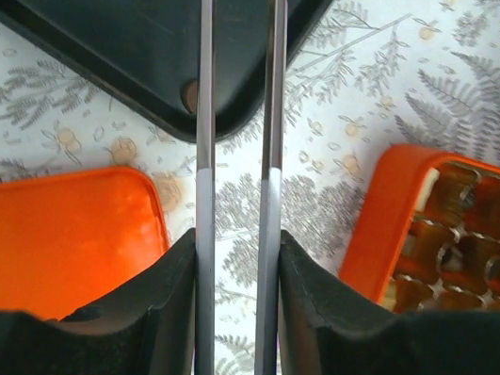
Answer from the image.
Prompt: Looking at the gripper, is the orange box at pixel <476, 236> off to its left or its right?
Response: right

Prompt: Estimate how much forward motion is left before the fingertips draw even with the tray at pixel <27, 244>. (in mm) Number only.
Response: 64

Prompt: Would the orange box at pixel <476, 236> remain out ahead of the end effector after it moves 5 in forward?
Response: no

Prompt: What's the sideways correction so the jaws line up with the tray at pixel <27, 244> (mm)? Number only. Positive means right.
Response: -148

